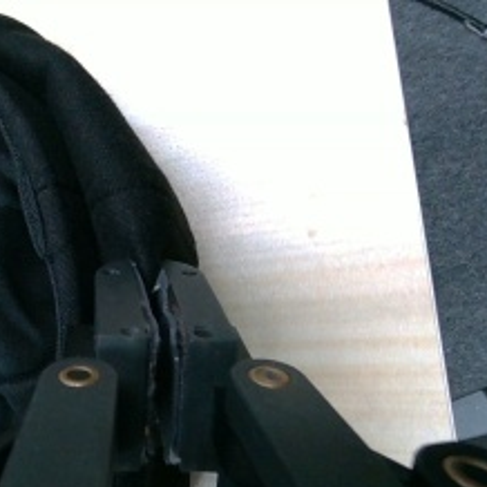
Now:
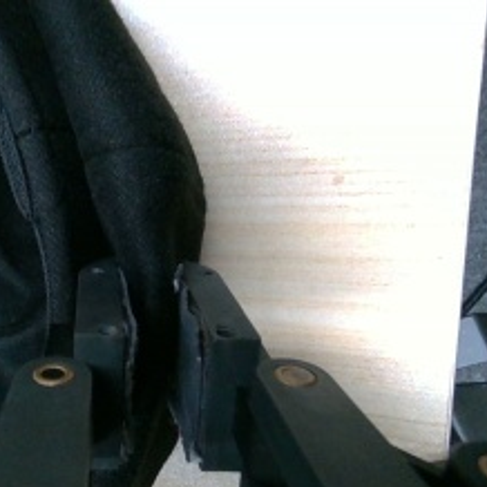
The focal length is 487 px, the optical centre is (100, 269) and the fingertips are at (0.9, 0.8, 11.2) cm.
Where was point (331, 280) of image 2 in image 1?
[319, 321]
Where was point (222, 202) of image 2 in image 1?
[214, 261]
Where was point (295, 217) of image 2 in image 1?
[280, 268]
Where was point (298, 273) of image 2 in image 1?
[288, 318]
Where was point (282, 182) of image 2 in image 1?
[264, 239]
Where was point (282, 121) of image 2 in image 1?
[259, 193]
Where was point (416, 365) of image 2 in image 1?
[410, 396]
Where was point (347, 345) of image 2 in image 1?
[344, 382]
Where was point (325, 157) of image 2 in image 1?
[298, 217]
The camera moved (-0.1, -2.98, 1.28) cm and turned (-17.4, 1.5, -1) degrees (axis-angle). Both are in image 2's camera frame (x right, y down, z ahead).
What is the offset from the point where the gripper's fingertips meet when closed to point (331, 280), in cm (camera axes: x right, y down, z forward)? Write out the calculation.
In image 1: (319, 321)
Lens distortion: small
Corrected for the turn = (319, 321) rotated by (17.4, -1.5, 1) degrees = (307, 176)
Shift in y = 176 - 280 = -104 px
Pixels from centre = 176 - 269 = -93 px
Depth = (focal length · move down - pixels from centre · move ahead) / shift = (487 · (-2.98) - (-93) · 1.28) / (-104) = (-1451.26 - (-119.04)) / (-104) = -1332.22 / (-104) = 12.8 cm
Right of the camera = (x - centre x) · depth / focal length = (331 - 100) · 12.8 / 487 = 6.1 cm
Down from the camera = (y - centre y) · depth / focal length = (280 - 269) · 12.8 / 487 = 0.3 cm
Offset = (right, down, depth) - fingertips = (6.1, 0.3, 12.8) - (0.9, 0.8, 11.2) = (5.2, -0.5, 1.6) cm
Between the fingers? no
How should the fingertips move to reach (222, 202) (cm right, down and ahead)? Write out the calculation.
In image 1: (214, 261)
Lens distortion: small
Corrected for the turn = (214, 261) rotated by (17.4, -1.5, 1) degrees = (208, 110)
Shift in y = 110 - 202 = -92 px
Pixels from centre = 110 - 269 = -159 px
Depth = (focal length · move down - pixels from centre · move ahead) / shift = (487 · (-2.98) - (-159) · 1.28) / (-92) = (-1451.26 - (-203.52)) / (-92) = -1247.74 / (-92) = 13.6 cm
Right of the camera = (x - centre x) · depth / focal length = (222 - 100) · 13.6 / 487 = 3.4 cm
Down from the camera = (y - centre y) · depth / focal length = (202 - 269) · 13.6 / 487 = -1.9 cm
Offset = (right, down, depth) - fingertips = (3.4, -1.9, 13.6) - (0.9, 0.8, 11.2) = (2.5, -2.7, 2.4) cm
Between the fingers? no
